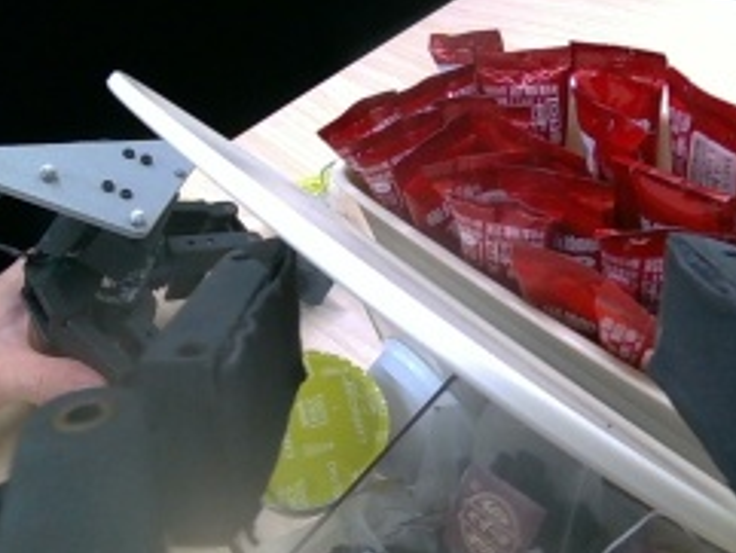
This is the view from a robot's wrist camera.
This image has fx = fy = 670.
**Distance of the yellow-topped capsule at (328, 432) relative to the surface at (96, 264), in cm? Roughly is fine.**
Somewhere around 15 cm.

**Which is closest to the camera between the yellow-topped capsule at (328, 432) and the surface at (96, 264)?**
The yellow-topped capsule at (328, 432) is nearer.

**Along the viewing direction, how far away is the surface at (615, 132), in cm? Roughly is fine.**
15 cm, roughly.

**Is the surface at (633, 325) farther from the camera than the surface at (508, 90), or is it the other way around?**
The surface at (508, 90) is further.

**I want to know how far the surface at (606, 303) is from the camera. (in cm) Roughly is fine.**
13 cm or so.

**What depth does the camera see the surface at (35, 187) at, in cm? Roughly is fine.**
About 25 cm.

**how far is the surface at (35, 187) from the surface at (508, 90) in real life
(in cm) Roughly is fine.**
Approximately 17 cm.

